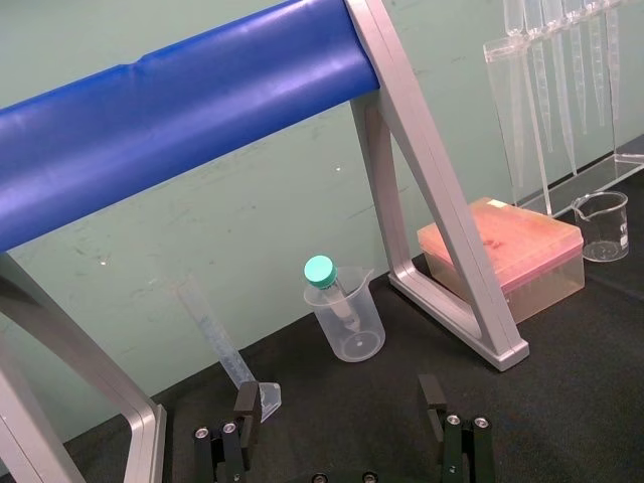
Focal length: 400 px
[request] From where this photo was taken, how far away is the spot at pixel (236, 218), in inches? Return JSON.
[reply] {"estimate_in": 26.5}
[request] what depth is the spot at pixel (4, 375) at
Answer in inches. Return JSON.
[reply] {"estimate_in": 9.5}
[request] How far into the scene is the spot at pixel (569, 421), counting from the camera, in inches? Return JSON.
[reply] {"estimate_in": 9.2}
[request] What distance is the spot at pixel (173, 436) from the camera at, in inches? Return JSON.
[reply] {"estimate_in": 14.9}
[request] For this image, determine the depth of the spot at pixel (22, 236). Answer in inches. Return JSON.
[reply] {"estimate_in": 9.0}
[request] What is the depth value of the spot at pixel (630, 98), in inches? Return JSON.
[reply] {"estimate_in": 31.8}
[request] Depth to the spot at pixel (3, 154), please. Answer in inches. Return JSON.
[reply] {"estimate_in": 8.7}
